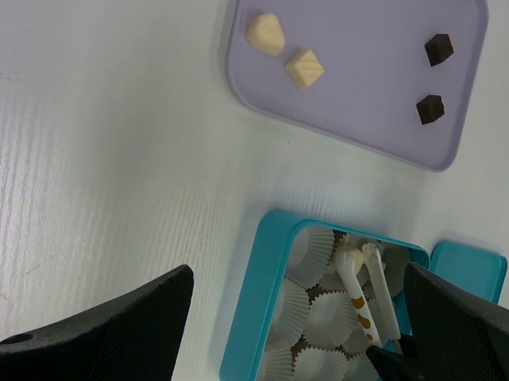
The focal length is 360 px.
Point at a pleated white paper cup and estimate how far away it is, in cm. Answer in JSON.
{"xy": [292, 307], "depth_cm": 34.0}
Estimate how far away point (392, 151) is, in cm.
40.3
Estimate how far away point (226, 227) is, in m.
0.318
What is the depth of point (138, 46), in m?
0.256
